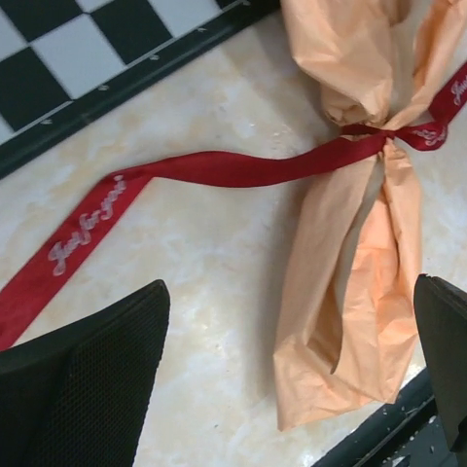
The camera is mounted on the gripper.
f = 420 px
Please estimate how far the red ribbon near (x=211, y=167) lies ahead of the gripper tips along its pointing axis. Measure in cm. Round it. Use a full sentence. The remaining forward travel before the fingers are even with the red ribbon near (x=211, y=167) is 14 centimeters.
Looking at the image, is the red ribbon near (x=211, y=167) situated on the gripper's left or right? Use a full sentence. The red ribbon near (x=211, y=167) is positioned to the gripper's left.
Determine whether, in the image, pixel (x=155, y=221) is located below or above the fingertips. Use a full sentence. Pixel (x=155, y=221) appears above the fingertips in the image.
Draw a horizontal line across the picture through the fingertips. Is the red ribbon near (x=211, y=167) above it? Yes.
